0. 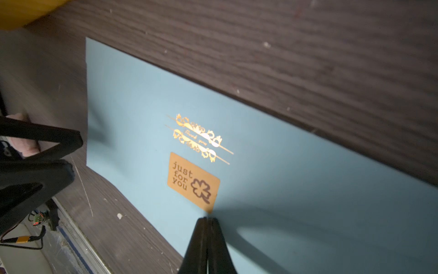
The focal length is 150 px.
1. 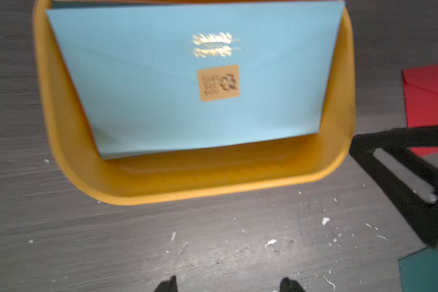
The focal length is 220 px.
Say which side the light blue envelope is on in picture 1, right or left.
left
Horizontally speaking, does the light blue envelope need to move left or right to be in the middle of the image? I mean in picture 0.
left
